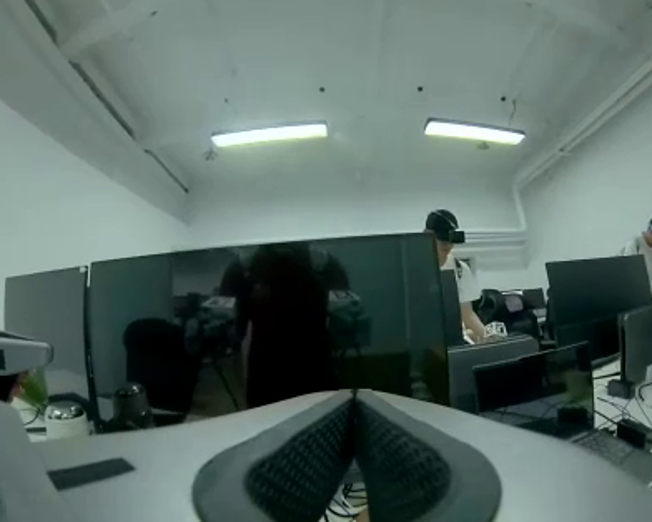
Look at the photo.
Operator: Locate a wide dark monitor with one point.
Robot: <271, 318>
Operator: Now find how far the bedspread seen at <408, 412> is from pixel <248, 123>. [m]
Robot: not found
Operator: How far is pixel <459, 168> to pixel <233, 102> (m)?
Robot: approximately 3.36 meters
